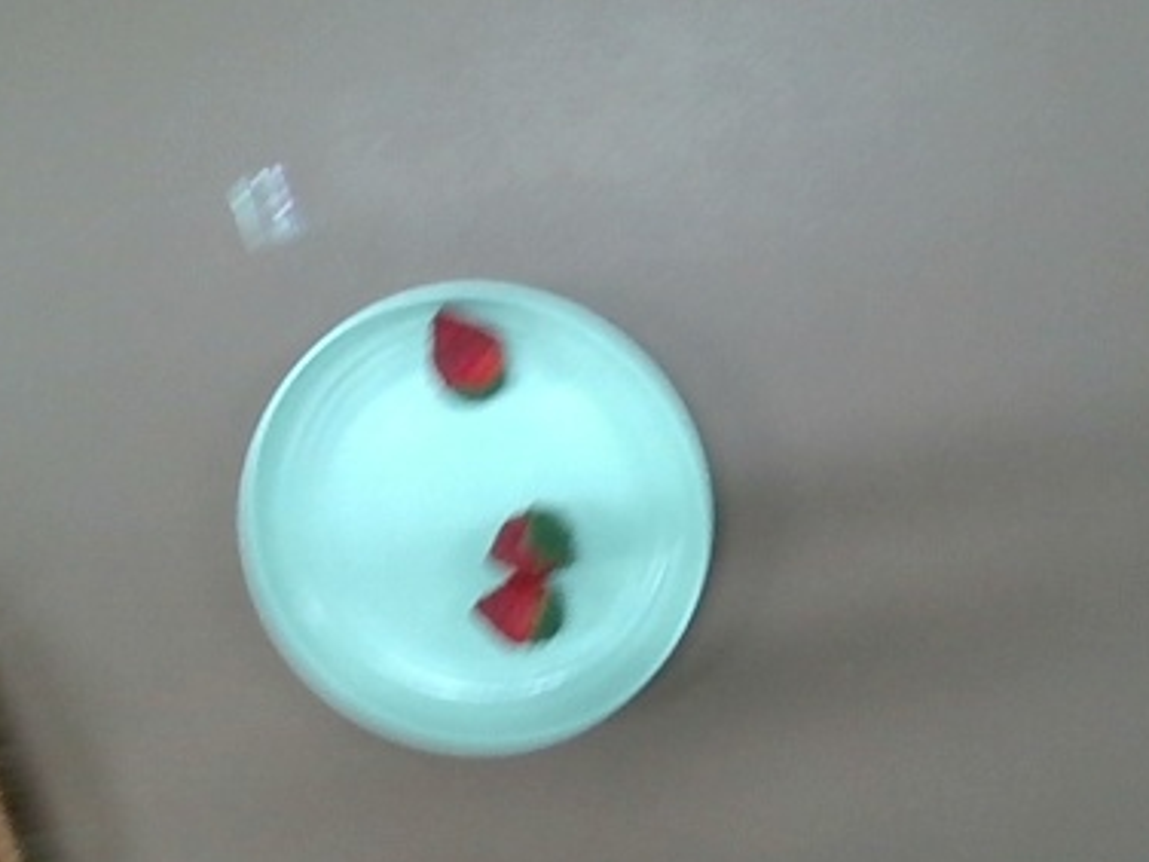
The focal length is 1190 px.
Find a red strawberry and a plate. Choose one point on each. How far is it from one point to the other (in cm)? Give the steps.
Red strawberry: pixel (469, 356), depth ≈ 48.5 cm
Plate: pixel (380, 481), depth ≈ 51.4 cm
Gap in the image plane ≈ 6.5 cm
Depth gap = 51.4 − 48.5 = 2.9 cm
Total distance = √(gap in the image plane² + depth gap²) = √(6.5² + 2.9²) = 7.1 cm
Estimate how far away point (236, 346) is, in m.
0.512
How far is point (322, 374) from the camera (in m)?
0.496
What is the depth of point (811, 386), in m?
0.498
